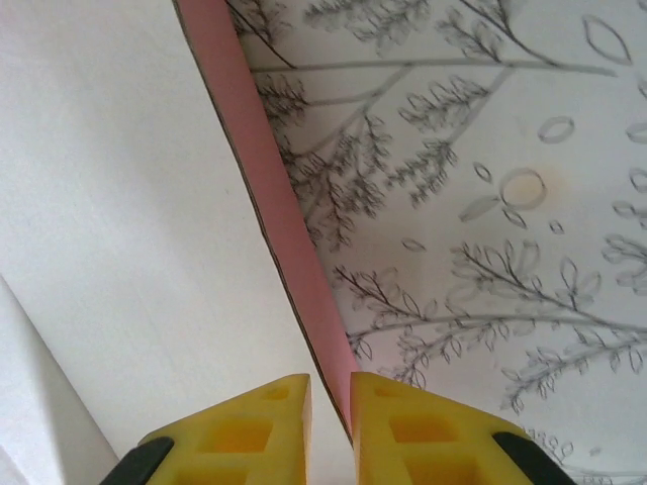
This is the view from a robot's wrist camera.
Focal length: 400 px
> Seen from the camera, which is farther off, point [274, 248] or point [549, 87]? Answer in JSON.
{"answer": "point [274, 248]"}
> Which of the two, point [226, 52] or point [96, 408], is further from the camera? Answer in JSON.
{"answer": "point [96, 408]"}
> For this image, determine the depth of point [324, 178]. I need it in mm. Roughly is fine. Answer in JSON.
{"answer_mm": 100}
